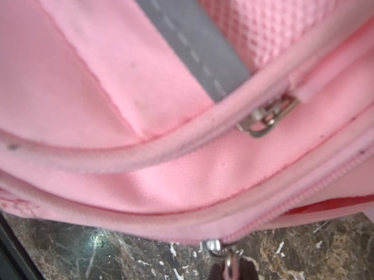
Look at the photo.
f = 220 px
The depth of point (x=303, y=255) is 14.0 cm.
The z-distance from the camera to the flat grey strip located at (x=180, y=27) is 5.0 cm.
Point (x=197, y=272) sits 17.2 cm from the camera.
